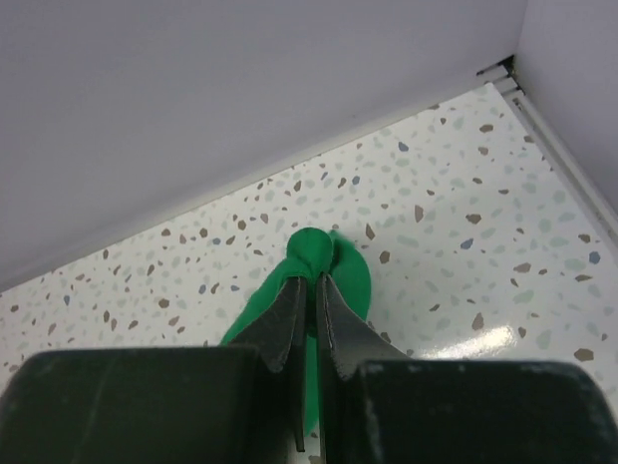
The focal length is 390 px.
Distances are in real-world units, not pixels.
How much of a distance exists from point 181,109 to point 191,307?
294 mm

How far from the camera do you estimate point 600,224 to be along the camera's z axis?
1.575ft

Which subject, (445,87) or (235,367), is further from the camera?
(445,87)

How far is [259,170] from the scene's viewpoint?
66.9 cm

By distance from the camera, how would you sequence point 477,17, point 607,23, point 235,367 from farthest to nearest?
point 477,17, point 607,23, point 235,367

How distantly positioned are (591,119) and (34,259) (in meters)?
0.926

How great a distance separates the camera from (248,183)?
67.1 cm

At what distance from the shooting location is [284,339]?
3.31 inches

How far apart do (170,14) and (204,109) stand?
0.448ft

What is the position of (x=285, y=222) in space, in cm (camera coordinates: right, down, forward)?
(-3.6, -1.5, 61.9)

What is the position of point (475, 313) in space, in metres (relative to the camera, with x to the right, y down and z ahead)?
(0.207, 0.101, 0.480)

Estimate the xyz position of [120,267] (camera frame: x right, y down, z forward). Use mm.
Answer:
(-330, 63, 687)

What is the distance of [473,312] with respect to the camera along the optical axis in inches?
18.92

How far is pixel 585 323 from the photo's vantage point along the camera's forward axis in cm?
43.8

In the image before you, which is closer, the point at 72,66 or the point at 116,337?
the point at 72,66

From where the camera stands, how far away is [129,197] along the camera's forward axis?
658mm

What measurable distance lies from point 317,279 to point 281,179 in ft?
1.742

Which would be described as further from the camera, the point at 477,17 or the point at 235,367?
the point at 477,17

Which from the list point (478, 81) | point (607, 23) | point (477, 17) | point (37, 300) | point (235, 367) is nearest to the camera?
point (235, 367)

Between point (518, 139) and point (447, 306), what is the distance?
0.872 ft

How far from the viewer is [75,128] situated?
1.703 feet

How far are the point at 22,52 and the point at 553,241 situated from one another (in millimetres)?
652

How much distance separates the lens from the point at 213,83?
517 millimetres
